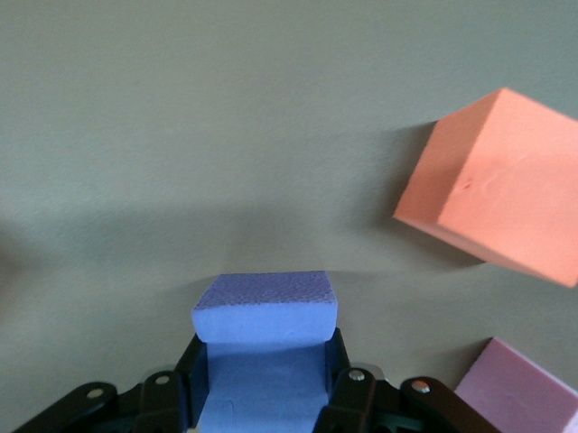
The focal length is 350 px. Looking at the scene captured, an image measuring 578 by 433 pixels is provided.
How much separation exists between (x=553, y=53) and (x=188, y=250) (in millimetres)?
231

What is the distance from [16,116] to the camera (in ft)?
0.64

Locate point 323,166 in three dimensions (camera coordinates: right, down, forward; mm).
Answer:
(18, -29, 194)

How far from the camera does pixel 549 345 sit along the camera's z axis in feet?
0.66

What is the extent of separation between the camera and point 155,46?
0.631ft

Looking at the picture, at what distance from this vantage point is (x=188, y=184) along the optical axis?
7.73 inches

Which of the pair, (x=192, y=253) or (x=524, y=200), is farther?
(x=192, y=253)

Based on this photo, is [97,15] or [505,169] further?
[97,15]

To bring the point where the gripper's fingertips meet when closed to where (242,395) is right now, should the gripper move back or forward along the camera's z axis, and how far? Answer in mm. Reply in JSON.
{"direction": "back", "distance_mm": 23}

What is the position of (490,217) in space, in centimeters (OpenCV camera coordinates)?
(7.9, 0.0, 13.8)

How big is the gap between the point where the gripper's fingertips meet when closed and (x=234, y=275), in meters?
0.05

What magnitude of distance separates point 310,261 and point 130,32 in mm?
162

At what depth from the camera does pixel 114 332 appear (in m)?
0.20

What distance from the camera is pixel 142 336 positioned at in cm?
20.1

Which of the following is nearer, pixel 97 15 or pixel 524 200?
pixel 524 200

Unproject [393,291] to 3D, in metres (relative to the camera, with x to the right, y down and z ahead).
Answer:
(0.058, 0.042, 0.198)

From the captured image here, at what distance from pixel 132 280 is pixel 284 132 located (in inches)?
4.75

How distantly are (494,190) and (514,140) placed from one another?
2.1cm

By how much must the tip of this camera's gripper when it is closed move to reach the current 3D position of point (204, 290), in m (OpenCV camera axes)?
(-0.039, -0.019, 0.036)

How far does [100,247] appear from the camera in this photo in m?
0.20

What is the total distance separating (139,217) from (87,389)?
109 millimetres

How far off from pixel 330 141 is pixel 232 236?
0.08m

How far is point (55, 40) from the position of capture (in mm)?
192

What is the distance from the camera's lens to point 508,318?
200mm

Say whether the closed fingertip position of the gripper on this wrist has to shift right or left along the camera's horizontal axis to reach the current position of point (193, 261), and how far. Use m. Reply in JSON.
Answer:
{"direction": "left", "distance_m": 0.045}
